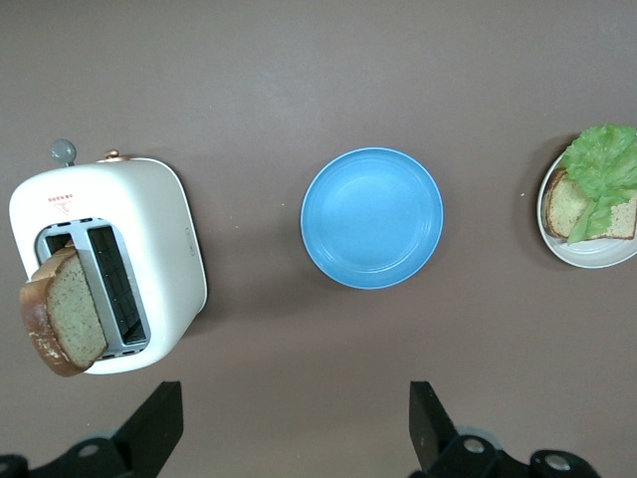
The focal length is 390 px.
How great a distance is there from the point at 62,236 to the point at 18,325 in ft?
0.901

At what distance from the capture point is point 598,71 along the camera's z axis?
52.7cm

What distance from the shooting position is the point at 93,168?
374 millimetres

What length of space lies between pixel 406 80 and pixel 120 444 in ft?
1.703

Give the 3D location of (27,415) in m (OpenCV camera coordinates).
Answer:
(-0.459, 0.269, 0.597)

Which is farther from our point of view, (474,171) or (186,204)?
(474,171)

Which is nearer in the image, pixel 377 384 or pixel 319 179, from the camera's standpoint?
pixel 319 179

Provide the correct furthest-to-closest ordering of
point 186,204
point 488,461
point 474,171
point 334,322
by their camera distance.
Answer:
point 334,322 → point 474,171 → point 186,204 → point 488,461

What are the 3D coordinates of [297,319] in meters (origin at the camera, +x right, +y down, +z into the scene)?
(-0.037, 0.115, 0.585)

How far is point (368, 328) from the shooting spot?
0.596m

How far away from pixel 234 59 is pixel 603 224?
569mm

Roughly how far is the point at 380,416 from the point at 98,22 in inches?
27.34

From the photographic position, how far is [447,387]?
62.9 cm

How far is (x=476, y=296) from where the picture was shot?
1.950 feet

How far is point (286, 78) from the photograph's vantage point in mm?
506

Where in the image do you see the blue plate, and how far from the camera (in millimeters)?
(372, 216), 549 millimeters

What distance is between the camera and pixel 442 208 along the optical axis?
0.531m

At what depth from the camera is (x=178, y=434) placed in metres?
0.145
